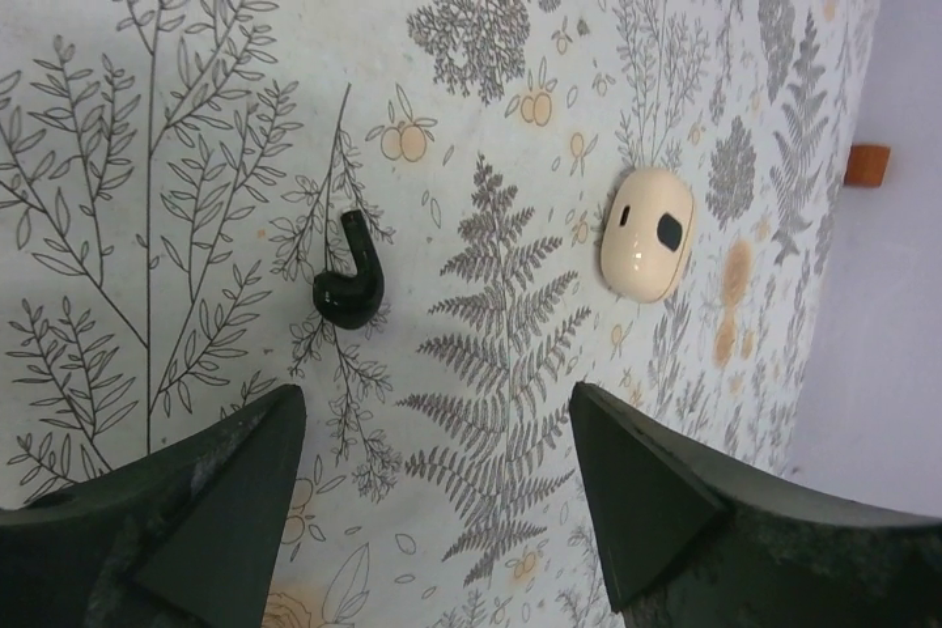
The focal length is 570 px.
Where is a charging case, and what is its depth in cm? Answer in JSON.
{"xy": [653, 216], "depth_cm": 21.9}
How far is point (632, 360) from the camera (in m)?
0.269
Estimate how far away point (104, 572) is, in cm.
6.1
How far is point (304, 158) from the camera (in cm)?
14.3
